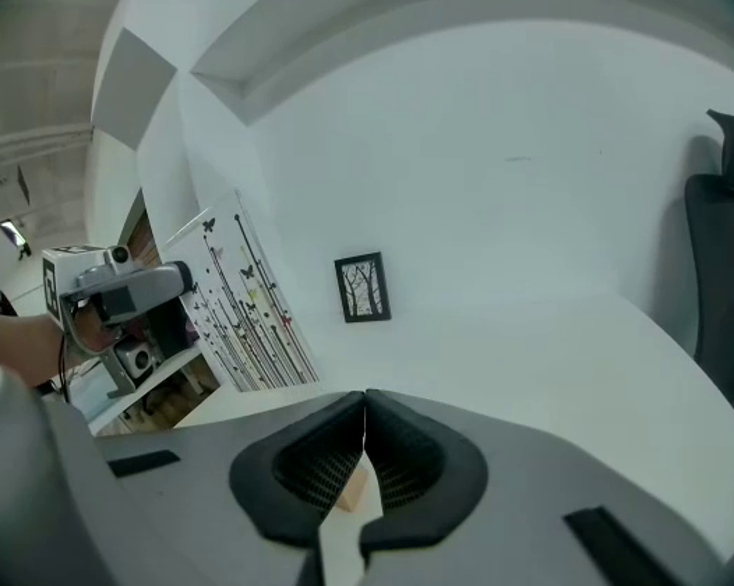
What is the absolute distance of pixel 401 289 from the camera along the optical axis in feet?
1.55

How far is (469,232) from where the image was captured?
0.38m

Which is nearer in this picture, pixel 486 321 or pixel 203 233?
pixel 203 233

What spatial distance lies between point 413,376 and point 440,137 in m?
0.42

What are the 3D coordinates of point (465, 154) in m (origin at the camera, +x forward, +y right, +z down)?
(0.322, 0.180, -0.254)

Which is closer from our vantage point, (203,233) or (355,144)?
(203,233)

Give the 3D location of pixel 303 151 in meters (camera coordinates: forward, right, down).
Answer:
(0.423, -0.149, -0.329)

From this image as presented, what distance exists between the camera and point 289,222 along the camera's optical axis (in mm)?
510

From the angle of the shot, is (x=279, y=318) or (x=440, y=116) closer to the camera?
(x=279, y=318)

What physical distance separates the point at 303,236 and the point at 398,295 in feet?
0.91

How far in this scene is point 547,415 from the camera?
175 mm

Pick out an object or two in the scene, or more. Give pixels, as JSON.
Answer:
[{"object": "holder", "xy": [359, 487]}]

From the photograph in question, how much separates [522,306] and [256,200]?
26.47 inches

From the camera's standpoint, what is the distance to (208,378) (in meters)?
1.33

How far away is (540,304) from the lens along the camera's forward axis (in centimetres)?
35.7

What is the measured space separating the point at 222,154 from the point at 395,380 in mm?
609

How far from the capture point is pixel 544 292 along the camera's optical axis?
0.36m

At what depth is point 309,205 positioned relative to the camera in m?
0.47
